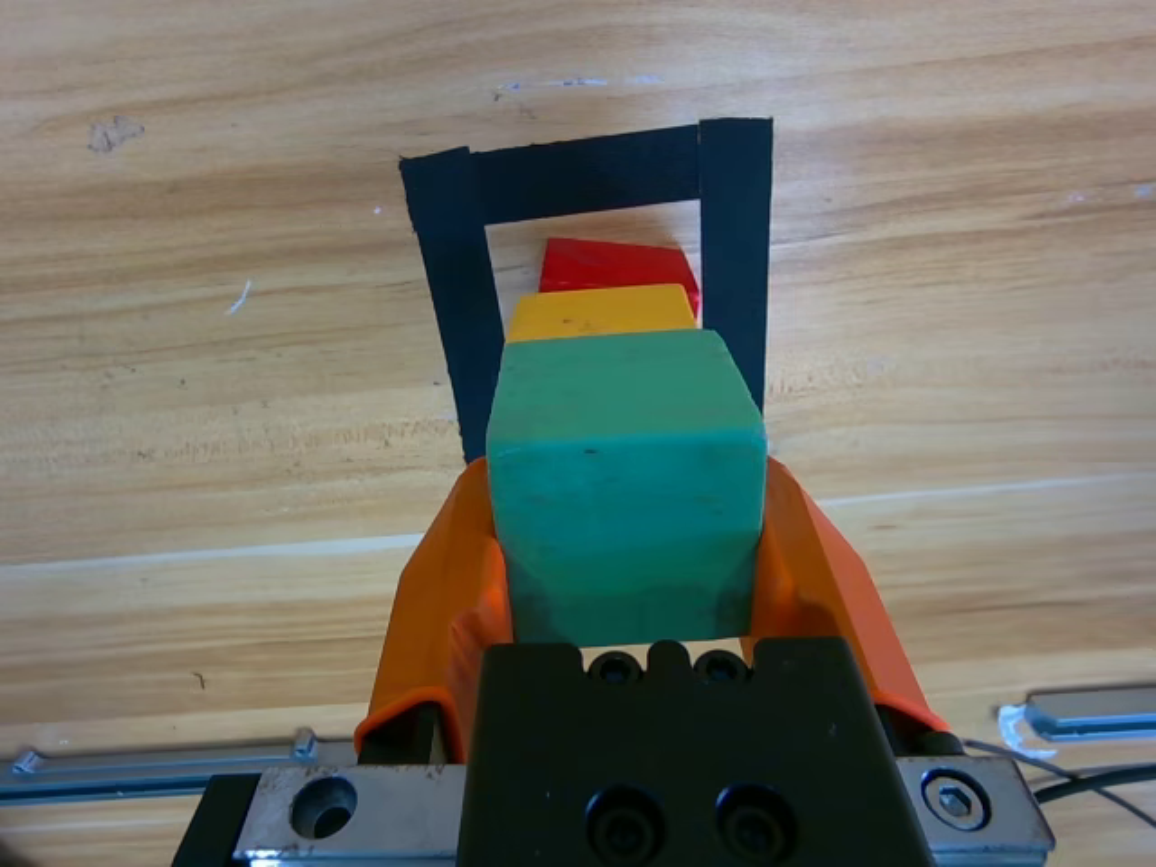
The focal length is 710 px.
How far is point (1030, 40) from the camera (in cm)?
18.0
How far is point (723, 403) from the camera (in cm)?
11.0
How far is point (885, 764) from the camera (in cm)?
6.7
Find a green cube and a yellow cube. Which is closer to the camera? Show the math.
Green cube: at (624, 490), depth ≈ 10.8 cm
Yellow cube: at (600, 313), depth ≈ 15.7 cm
Compare the depths: 10.8 < 15.7
Closer to the camera: green cube
